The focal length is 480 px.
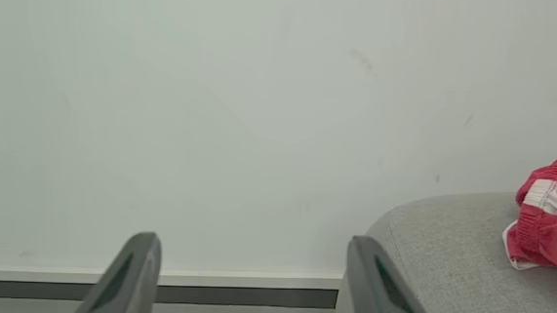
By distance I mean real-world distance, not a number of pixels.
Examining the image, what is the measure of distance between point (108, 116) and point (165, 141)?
0.293 feet

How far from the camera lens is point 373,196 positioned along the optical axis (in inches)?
29.30

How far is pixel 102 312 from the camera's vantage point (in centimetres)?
8.1

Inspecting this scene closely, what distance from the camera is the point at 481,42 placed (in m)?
0.659

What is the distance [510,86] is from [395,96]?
15.6 centimetres

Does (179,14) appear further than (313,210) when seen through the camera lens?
No

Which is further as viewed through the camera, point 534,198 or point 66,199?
point 66,199

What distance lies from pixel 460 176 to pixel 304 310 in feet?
1.120

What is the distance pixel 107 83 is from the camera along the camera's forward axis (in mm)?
691

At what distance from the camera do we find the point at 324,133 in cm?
71.0

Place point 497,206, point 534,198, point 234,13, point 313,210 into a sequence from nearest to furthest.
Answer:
point 534,198 < point 497,206 < point 234,13 < point 313,210

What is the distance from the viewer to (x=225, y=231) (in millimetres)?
773

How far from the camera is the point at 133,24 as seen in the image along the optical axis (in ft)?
2.172

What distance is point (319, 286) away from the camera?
79.3cm

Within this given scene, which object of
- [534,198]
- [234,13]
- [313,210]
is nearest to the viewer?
[534,198]

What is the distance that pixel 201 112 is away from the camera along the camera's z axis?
2.308 ft

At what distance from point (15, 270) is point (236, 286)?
39.6cm

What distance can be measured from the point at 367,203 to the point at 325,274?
5.84 inches

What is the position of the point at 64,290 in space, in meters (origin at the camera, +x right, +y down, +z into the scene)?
(-0.385, 0.238, 0.817)

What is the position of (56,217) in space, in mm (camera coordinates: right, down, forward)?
(-372, 101, 773)

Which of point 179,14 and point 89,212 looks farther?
point 89,212

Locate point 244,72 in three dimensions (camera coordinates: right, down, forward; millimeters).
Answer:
(-49, -115, 682)

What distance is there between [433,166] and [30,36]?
0.605 m
